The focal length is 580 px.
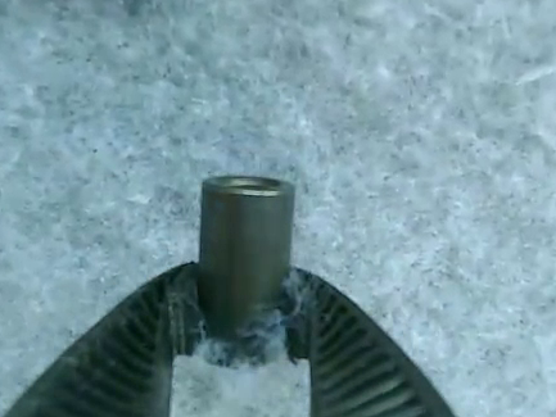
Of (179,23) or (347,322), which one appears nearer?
(347,322)

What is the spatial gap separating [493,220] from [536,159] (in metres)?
0.019

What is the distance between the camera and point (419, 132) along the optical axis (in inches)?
5.78

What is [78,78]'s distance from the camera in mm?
142

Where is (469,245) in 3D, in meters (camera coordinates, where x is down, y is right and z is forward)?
(0.010, 0.050, 0.152)

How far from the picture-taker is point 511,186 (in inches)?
5.90

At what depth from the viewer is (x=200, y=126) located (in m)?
0.145

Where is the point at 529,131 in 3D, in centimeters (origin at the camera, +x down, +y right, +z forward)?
(-2.0, 6.4, 14.8)

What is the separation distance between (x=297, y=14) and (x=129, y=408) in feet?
0.324

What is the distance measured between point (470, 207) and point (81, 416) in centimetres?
10.7

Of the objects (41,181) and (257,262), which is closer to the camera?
(257,262)

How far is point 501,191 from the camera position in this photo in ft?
0.492

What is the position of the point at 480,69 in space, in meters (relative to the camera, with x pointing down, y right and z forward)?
(-0.035, 0.051, 0.145)

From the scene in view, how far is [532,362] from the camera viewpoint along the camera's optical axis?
0.157m

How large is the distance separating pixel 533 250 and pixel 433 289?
0.091 feet

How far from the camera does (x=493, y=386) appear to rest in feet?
0.517

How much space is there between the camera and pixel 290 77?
144mm

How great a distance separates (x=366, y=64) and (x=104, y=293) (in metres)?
0.088

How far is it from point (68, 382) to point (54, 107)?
0.263 ft

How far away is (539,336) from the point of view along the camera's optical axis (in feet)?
0.512
